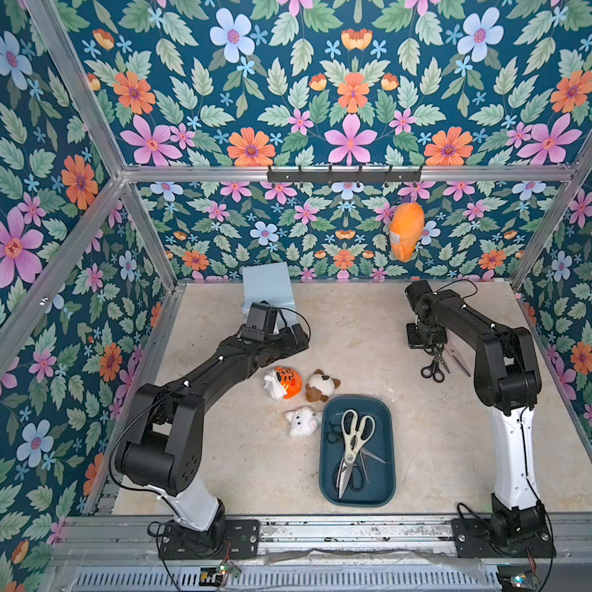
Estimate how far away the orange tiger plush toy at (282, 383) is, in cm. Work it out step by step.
Edge pixels: (263, 383), (302, 383)
Physical span ~ 9.9 cm
Span in pixels = 302 - 263 = 39 px
Focal length ~ 360 px
Depth = focal length * physical span / span in pixels = 360 * 9.9 / 39 = 91.4 cm
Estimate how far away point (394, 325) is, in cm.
111.3
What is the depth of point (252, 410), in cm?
94.3
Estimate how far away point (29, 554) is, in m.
0.687
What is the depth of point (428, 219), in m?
1.089
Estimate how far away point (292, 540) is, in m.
0.762
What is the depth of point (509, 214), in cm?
107.1
